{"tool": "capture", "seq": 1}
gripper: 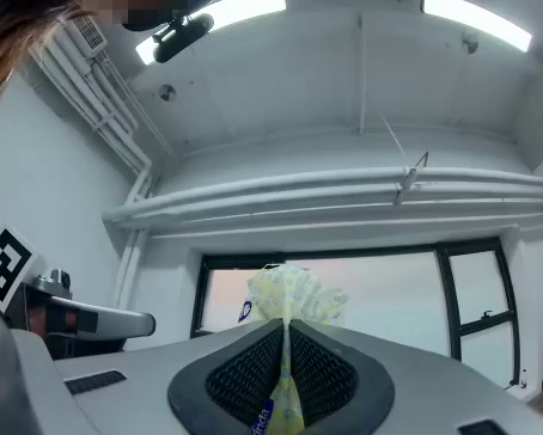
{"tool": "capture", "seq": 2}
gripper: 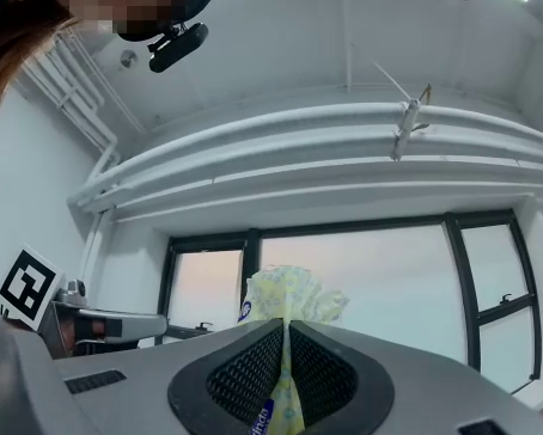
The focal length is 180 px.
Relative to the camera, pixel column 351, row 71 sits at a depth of 150 cm.
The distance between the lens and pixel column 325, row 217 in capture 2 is 131 cm.
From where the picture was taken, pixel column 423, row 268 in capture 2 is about 107 cm away.
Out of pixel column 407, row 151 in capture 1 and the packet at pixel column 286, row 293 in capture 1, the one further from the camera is pixel column 407, row 151 in capture 1.
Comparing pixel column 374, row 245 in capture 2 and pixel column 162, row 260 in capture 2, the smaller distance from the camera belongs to pixel column 374, row 245 in capture 2.
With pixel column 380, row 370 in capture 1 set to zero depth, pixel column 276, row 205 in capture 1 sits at 138 cm.
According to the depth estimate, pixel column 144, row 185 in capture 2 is 130 cm from the camera.
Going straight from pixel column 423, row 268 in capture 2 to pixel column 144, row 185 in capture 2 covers 228 cm.
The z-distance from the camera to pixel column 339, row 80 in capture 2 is 161 cm.
